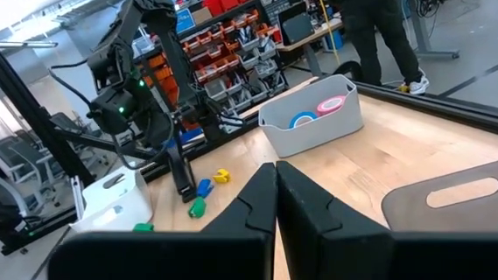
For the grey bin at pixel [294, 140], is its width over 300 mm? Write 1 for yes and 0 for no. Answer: 0
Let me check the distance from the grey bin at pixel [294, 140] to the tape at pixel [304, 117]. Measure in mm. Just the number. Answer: 59
